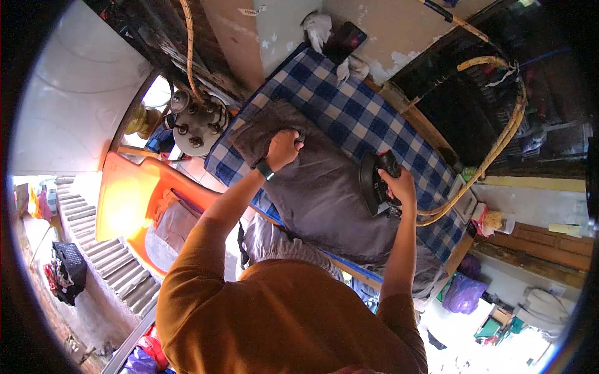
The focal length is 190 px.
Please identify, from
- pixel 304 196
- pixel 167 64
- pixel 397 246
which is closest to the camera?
pixel 397 246

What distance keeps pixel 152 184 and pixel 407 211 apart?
101.8 centimetres

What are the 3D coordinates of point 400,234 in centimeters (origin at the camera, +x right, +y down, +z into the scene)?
(21.7, 12.6, 40.0)

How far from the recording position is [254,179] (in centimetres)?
38.7

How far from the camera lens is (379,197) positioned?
550 millimetres

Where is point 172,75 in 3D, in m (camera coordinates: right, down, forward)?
(-0.623, -0.488, 0.626)

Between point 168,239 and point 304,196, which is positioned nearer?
point 304,196

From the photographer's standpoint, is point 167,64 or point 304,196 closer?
point 304,196

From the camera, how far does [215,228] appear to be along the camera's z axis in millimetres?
340

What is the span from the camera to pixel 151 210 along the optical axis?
2.477ft

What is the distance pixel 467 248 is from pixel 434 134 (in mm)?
588

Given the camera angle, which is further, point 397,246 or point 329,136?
point 329,136

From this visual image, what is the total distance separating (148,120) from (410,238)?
1522mm

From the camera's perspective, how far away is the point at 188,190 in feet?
2.631

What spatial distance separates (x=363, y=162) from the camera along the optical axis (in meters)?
0.565

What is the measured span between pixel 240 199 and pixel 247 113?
10.83 inches

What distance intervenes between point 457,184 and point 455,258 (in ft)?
1.208

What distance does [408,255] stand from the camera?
0.373 m

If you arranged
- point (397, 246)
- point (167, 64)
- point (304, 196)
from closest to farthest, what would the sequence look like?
point (397, 246) → point (304, 196) → point (167, 64)

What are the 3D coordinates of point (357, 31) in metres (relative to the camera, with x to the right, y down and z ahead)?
(0.142, -0.426, 0.411)

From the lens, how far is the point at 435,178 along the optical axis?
0.598m

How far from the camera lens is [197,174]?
117.1 centimetres

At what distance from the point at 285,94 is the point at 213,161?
288 millimetres
